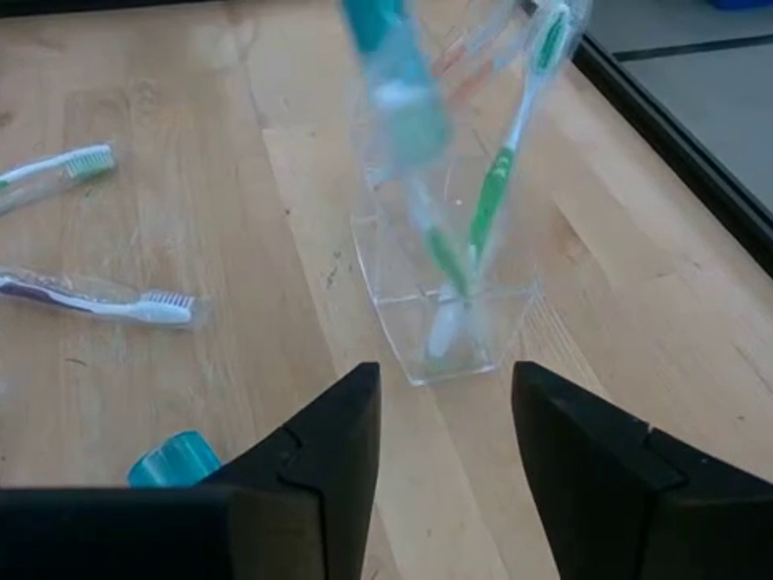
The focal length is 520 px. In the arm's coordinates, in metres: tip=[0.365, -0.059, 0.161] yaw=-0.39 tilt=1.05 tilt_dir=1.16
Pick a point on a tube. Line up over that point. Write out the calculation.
Tube: pixel (392, 84)
Spot straight below the gripper: (402, 560)
Offset right in the picture ≈ -0.012 m
Offset up in the picture ≈ 0.117 m
Picture right, in the arm's axes = (cos(yaw), sin(yaw)) = (cos(-0.39), sin(-0.39)) = (0.925, -0.380)
Picture up, in the arm's axes = (-sin(yaw), cos(yaw)) = (0.380, 0.925)
Move = offset right × picture right + offset up × picture up = -0.012 × (0.925, -0.380) + 0.117 × (0.380, 0.925) = (0.033, 0.113) m
Target = tip + move = (0.365, -0.059) + (0.033, 0.113) = (0.398, 0.054) m
Distance to move = √(0.033² + 0.113²) = 0.118 m
Already lined up (within 0.02 m)? 0.118 ≥ 0.02, so no
